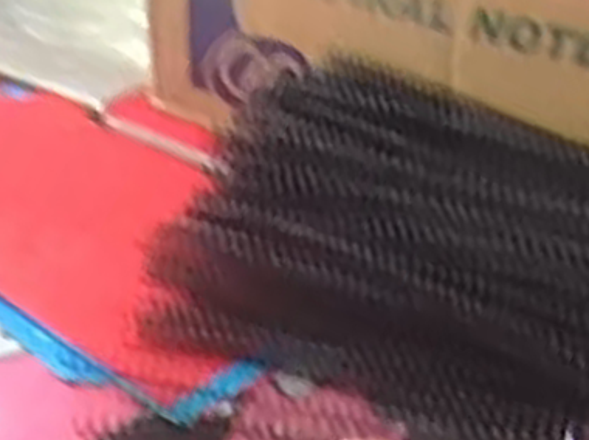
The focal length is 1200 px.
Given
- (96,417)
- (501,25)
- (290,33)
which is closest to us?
(96,417)

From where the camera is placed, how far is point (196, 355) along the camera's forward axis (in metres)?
0.541

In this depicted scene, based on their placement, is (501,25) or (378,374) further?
(501,25)

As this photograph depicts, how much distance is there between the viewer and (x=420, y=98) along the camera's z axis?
2.046 feet

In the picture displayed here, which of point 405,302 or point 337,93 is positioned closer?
point 405,302

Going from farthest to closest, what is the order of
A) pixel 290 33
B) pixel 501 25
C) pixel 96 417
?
1. pixel 290 33
2. pixel 501 25
3. pixel 96 417

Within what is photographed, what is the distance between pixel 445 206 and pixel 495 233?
28mm

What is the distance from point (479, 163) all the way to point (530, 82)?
0.216ft

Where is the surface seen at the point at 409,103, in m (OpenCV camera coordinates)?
(0.059, -0.060, 0.616)

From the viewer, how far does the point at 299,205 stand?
56.4 cm

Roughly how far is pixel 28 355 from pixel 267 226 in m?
0.121

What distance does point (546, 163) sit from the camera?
55.6 cm

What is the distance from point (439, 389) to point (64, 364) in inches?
6.60

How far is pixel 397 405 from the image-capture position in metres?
0.515

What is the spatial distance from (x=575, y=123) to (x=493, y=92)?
45 millimetres

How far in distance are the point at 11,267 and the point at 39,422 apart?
10.9cm

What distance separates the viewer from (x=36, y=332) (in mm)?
563

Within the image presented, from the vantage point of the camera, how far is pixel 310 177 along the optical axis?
0.567 metres

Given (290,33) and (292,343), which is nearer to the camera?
(292,343)

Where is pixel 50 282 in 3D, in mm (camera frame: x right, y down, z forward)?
(-116, 30, 587)

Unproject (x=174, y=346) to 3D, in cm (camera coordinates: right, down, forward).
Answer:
(-5.4, 5.7, 54.7)

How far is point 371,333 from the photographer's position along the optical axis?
21.06 inches

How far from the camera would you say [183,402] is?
0.524 m
